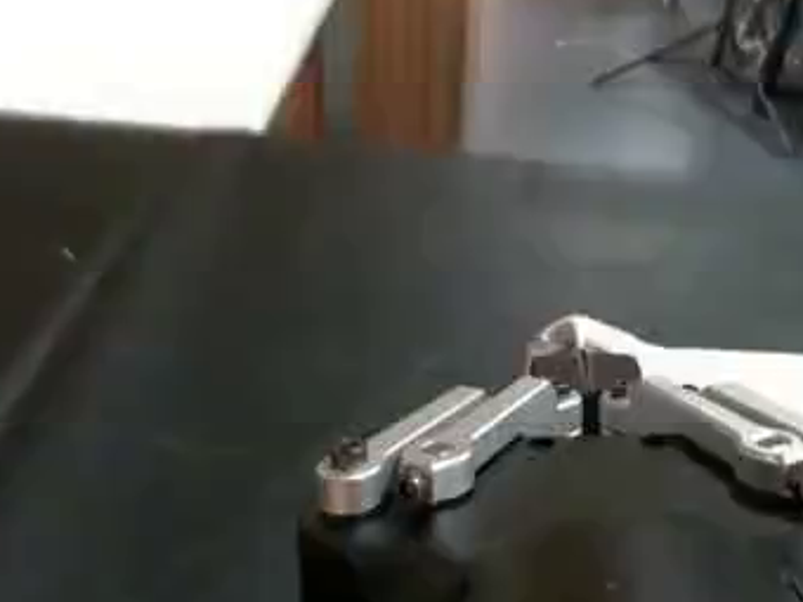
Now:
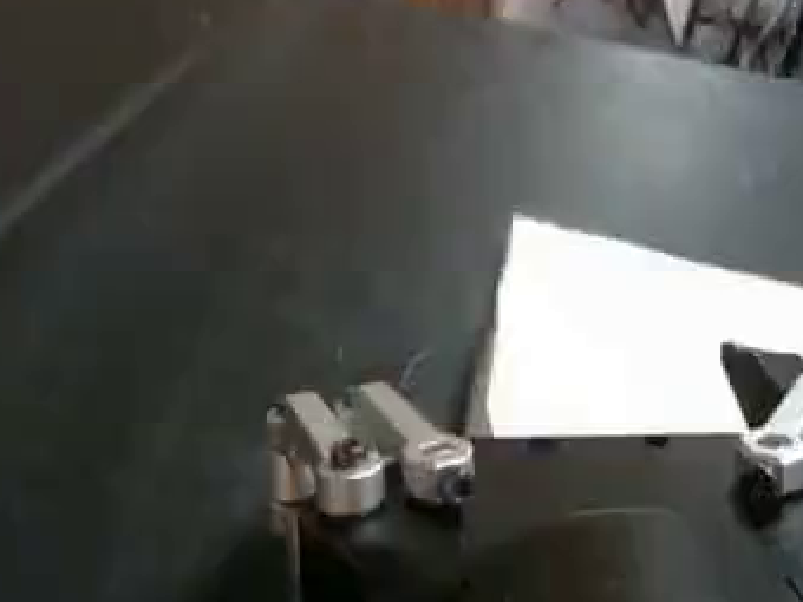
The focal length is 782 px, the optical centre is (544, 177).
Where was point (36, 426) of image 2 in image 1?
out of view
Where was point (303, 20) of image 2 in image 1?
[223, 214]
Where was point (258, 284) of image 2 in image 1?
out of view
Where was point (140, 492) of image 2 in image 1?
out of view
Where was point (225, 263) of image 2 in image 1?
out of view
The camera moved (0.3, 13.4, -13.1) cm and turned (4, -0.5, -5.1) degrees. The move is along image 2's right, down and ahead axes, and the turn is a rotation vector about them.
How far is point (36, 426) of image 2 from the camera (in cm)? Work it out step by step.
In image 1: out of view, so can't triangulate
Estimated depth: about 21.2 cm
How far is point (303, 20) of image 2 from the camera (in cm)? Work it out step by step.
In image 1: (223, 214)
Lens distortion: small
Without the rotation = (223, 214) rotated by (-4, 0.5, 5.1) degrees = (225, 240)
Shift in y = 240 - 20 = 220 px
Pixels from centre = 240 - 177 = 63 px
Depth = (focal length * move down - pixels from centre * move ahead) / shift = (782 * 13.4 - 63 * (-13.1)) / 220 = (10478.8 - (-825.3)) / 220 = 11304.1 / 220 = 51.4 cm
